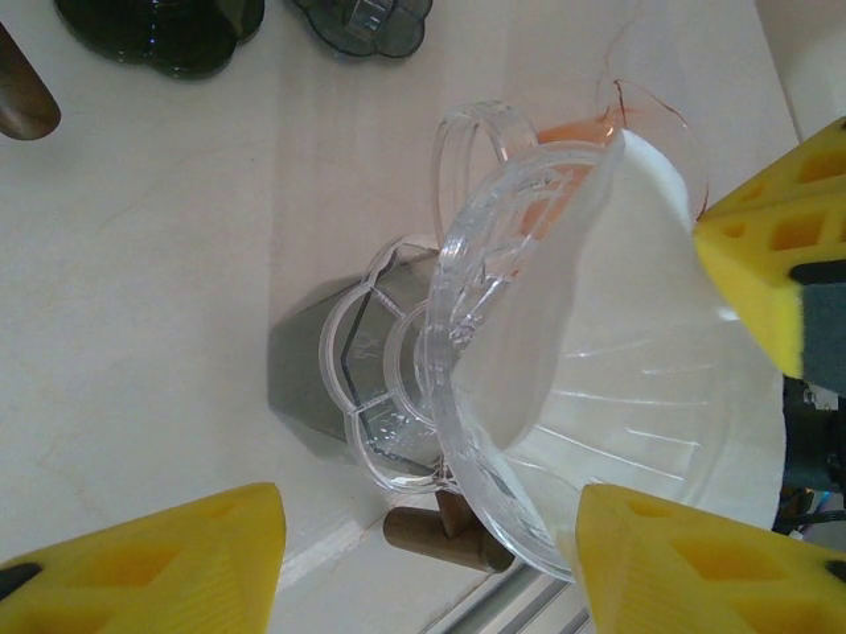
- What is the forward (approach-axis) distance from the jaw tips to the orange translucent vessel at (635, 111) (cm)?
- 38 cm.
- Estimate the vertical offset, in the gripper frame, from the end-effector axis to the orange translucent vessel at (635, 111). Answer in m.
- 0.04 m up.
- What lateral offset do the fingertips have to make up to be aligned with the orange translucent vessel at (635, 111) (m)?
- 0.17 m right.
